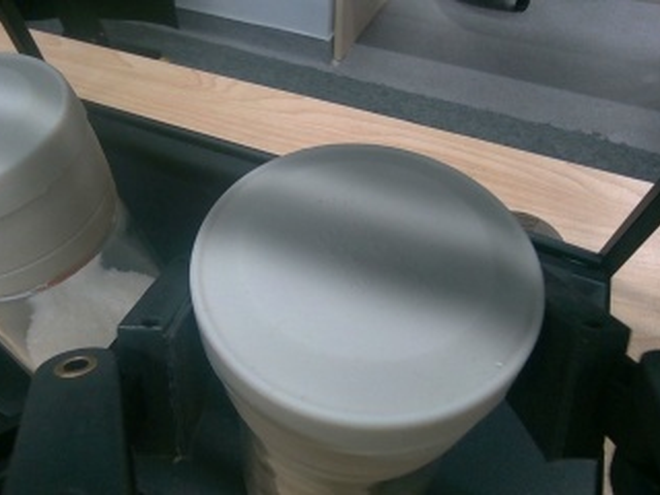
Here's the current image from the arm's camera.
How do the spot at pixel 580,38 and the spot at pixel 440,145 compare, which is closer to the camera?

The spot at pixel 440,145

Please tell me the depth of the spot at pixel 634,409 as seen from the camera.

6.7 cm

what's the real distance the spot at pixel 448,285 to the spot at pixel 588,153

157.4 cm

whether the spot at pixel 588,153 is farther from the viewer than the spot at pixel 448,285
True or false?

True

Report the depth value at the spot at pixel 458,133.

146.8 cm

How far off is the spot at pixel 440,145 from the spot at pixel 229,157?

15.8 cm

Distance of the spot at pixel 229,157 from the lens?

31.7 cm

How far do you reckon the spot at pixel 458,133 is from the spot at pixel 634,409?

150.1 cm

